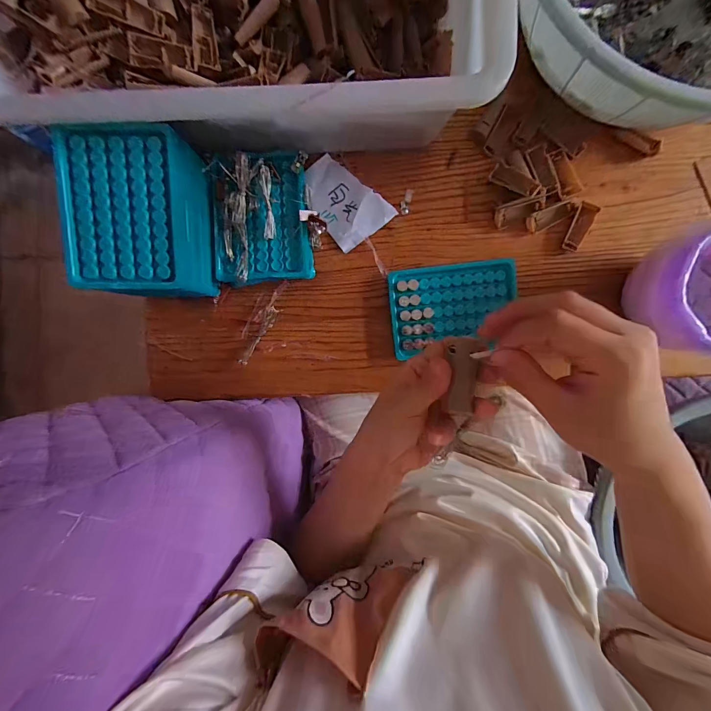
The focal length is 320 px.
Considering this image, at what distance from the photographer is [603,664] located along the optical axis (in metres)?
0.209

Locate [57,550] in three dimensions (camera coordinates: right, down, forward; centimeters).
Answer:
(-13.6, 8.9, 14.6)

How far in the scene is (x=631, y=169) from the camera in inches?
13.07

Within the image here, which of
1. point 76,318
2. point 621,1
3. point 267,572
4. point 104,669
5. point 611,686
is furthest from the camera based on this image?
point 76,318

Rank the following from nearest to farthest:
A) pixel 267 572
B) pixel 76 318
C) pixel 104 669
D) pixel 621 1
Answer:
1. pixel 104 669
2. pixel 267 572
3. pixel 621 1
4. pixel 76 318

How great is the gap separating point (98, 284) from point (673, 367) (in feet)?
1.879

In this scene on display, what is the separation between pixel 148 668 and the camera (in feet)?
0.613

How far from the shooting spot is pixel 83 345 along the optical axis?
108.4cm

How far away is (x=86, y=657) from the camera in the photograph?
0.516 feet

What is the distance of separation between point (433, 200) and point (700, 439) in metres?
0.456

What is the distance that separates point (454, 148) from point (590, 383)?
0.290 m

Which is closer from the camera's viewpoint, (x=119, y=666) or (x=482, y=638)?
(x=119, y=666)

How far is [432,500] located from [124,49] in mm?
478

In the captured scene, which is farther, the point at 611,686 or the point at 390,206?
the point at 390,206

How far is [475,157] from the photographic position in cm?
33.9

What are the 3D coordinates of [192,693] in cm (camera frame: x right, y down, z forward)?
(-9.3, 19.2, 18.3)

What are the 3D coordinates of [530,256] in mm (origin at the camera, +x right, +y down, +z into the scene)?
(188, -107, 345)

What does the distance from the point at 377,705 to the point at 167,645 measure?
13.1cm

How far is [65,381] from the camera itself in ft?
3.469

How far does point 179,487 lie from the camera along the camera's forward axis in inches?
8.18

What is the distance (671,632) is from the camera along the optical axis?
22.6cm

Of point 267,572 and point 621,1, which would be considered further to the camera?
point 621,1

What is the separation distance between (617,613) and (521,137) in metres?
0.437
